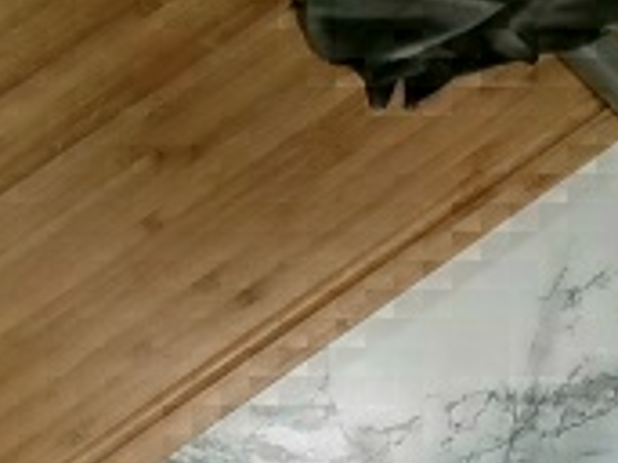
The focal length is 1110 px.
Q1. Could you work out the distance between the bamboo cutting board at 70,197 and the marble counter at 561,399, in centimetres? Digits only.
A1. 23.5

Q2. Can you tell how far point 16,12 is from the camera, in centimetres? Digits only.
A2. 49.3

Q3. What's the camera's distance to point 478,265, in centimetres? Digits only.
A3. 50.9

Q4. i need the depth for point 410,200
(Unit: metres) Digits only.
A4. 0.492

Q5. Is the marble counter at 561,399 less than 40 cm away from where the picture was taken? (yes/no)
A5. No.

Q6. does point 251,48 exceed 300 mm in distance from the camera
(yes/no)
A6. Yes.

